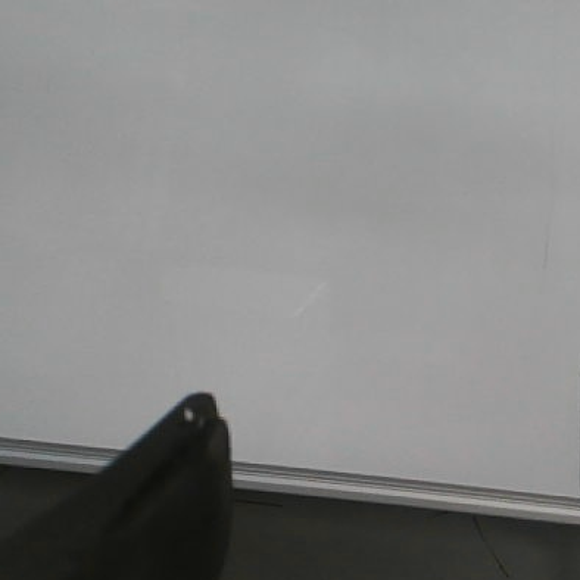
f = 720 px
[INFO] lateral move to align with the whiteboard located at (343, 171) (cm; positive means right): -2.9
[INFO] axial distance tip to the whiteboard (cm): 23.2
